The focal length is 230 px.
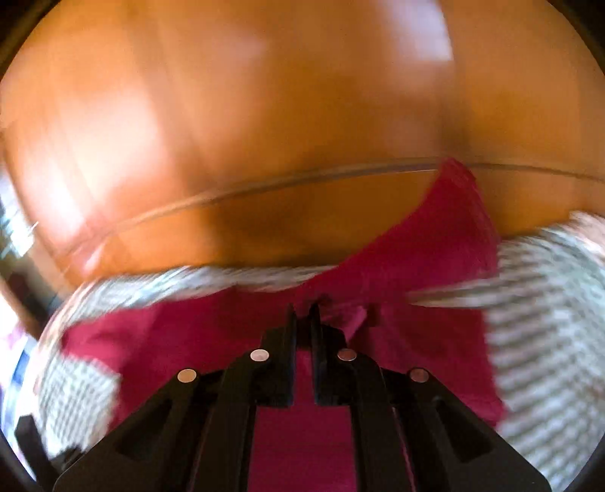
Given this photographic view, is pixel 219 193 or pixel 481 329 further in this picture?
pixel 219 193

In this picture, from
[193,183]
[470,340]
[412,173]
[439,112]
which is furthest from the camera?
[193,183]

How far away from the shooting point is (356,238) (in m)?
0.416

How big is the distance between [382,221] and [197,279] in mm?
371

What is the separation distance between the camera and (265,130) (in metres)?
0.304

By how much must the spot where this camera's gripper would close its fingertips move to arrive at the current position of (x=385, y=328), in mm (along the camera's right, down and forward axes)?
(89, 41, 106)

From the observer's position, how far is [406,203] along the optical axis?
13.99 inches

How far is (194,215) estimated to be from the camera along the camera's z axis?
0.425 meters

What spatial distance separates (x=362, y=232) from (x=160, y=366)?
0.403m

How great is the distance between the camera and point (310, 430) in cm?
18.4

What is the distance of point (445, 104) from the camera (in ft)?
0.772

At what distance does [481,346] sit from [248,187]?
39.9 cm

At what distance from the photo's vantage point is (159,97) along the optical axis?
264 mm

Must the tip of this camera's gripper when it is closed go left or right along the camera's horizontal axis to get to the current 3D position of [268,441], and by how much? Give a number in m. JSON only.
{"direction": "left", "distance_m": 0.036}

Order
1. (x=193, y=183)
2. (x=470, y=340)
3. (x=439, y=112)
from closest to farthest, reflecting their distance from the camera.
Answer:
(x=470, y=340) < (x=439, y=112) < (x=193, y=183)

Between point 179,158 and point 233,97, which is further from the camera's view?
point 179,158

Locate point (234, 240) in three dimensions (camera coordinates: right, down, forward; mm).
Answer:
(-135, -30, 456)

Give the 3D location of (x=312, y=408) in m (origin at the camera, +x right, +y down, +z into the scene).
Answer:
(0.010, 0.153, 0.200)

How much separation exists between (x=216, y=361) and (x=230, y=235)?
0.252 m

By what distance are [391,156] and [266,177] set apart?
0.650ft

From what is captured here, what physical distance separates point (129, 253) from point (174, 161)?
36.5 centimetres

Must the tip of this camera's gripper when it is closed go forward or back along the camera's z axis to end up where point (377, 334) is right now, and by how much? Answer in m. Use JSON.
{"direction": "forward", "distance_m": 0.104}

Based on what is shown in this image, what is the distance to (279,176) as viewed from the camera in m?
0.355

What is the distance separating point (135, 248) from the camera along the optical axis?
51.9 centimetres

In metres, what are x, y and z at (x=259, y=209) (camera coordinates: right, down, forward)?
(-0.074, -0.080, 0.400)

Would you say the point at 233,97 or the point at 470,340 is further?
the point at 233,97

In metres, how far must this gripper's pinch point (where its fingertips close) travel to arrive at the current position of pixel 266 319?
0.192
